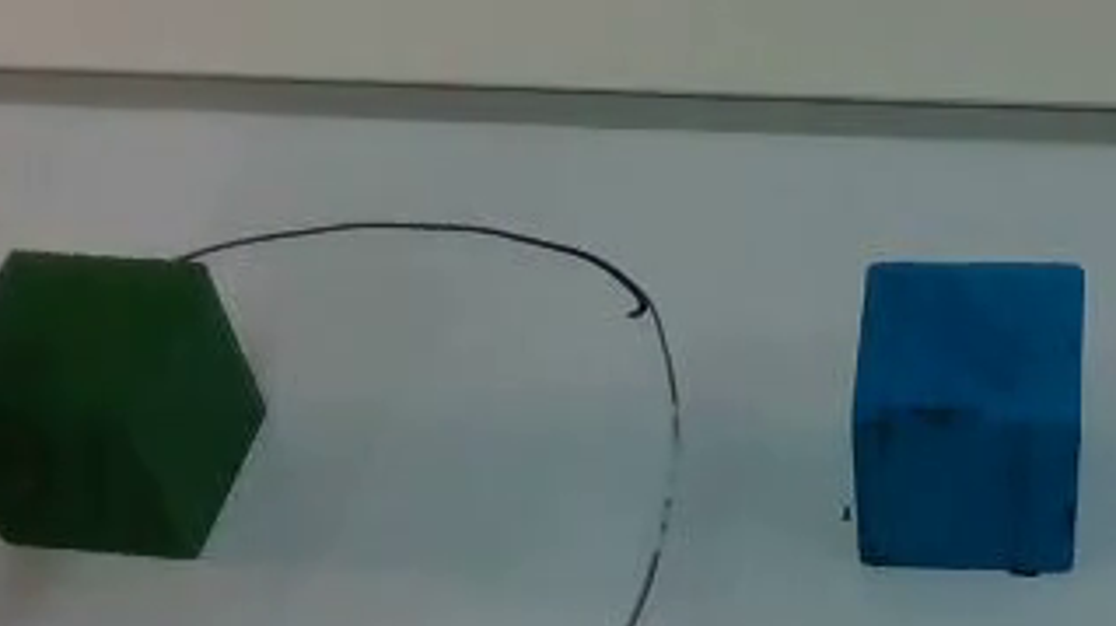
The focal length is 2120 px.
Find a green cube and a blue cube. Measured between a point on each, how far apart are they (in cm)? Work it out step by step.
Green cube: pixel (96, 403), depth ≈ 45.8 cm
Blue cube: pixel (970, 410), depth ≈ 43.7 cm
Gap across the image ≈ 18.6 cm
Depth gap = 45.8 - 43.7 = 2.1 cm
Total distance = √(gap across the image² + depth gap²) = √(18.6² + 2.1²) = 18.7 cm
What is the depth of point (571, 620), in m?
0.473
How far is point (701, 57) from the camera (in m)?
0.611
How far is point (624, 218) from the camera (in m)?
0.561
